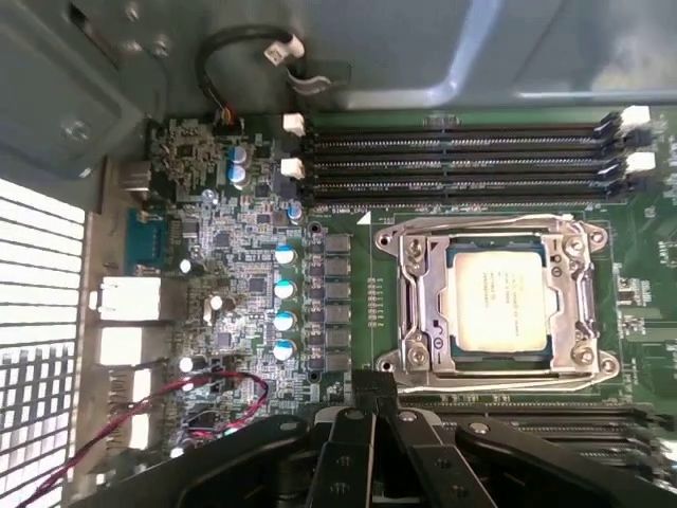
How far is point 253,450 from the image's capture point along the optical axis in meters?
0.097

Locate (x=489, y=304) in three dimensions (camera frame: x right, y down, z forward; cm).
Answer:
(6.3, 1.9, 17.6)

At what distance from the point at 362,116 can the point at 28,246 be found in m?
0.142

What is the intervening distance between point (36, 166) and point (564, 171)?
0.677 ft

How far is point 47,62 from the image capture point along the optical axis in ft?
0.358

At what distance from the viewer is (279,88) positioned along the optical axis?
0.595ft

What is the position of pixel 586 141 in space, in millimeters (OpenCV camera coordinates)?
(112, -54, 188)

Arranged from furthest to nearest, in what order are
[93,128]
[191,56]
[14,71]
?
[191,56], [93,128], [14,71]

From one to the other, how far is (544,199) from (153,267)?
17.9cm

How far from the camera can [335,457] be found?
93mm

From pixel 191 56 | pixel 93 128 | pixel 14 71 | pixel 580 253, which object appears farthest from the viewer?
pixel 580 253

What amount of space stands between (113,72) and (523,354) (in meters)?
0.183

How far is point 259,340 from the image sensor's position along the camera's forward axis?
0.609 ft

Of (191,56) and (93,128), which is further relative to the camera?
(191,56)

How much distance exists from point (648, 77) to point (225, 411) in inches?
9.08

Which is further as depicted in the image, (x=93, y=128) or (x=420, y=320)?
(x=420, y=320)

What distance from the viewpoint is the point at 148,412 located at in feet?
0.560

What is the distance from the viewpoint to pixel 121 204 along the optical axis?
178 millimetres

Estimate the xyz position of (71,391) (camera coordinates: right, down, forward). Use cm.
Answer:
(-9.7, 4.8, 15.0)

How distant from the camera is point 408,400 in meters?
0.178

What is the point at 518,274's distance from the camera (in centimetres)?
17.7

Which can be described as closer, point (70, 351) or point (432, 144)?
point (70, 351)

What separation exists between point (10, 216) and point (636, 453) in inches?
9.51
